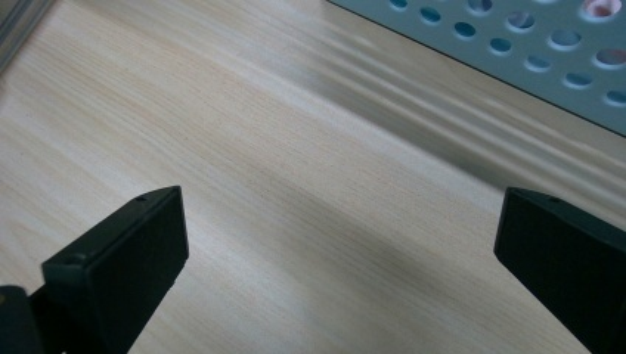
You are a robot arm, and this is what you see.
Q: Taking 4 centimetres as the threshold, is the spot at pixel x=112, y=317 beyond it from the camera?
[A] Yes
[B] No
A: [A] Yes
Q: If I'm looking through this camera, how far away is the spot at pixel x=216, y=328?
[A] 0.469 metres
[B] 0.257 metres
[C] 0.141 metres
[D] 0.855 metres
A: [C] 0.141 metres
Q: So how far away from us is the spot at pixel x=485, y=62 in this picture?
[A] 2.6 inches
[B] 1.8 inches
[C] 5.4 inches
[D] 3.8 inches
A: [C] 5.4 inches
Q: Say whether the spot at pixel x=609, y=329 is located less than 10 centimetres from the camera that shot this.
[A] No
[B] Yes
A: [B] Yes
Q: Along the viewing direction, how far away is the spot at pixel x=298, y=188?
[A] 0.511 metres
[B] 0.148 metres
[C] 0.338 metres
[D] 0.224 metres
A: [B] 0.148 metres
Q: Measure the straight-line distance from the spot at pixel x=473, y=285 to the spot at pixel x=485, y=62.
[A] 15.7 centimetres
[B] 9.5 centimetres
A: [B] 9.5 centimetres
